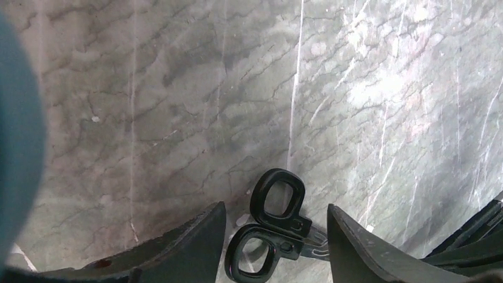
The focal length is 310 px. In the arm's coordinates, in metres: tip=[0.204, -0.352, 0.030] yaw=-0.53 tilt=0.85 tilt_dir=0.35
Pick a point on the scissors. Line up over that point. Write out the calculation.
Scissors: at (286, 230)
Where the gripper would land: (262, 201)
Offset right in the picture ≈ 0.010 m
Offset up in the picture ≈ -0.016 m
Picture right, in the arm's axes = (cos(yaw), sin(yaw)) = (cos(-0.53), sin(-0.53)) = (0.863, -0.506)
Picture up, in the arm's axes = (-sin(yaw), cos(yaw)) = (0.506, 0.863)
Move = offset right * picture right + offset up * picture up = 0.010 * (0.863, -0.506) + (-0.016) * (0.506, 0.863) = (0.001, -0.019) m
Target = tip + move = (0.204, -0.352) + (0.001, -0.019) = (0.205, -0.371) m
Length of the move = sqrt(0.001^2 + (-0.019)^2) = 0.019 m
Lined up to begin with (within 0.02 m)? 0.019 < 0.02, so yes
